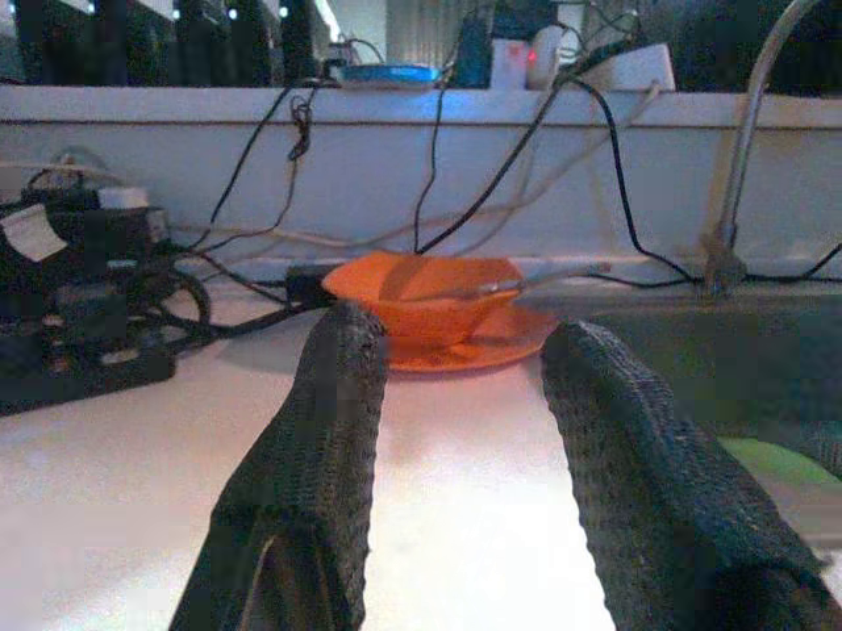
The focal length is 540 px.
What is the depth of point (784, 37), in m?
0.548
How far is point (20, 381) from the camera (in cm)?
37.7
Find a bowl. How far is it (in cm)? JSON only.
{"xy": [384, 279], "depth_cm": 56.3}
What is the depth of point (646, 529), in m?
0.064
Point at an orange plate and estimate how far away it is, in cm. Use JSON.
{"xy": [513, 334], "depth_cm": 52.2}
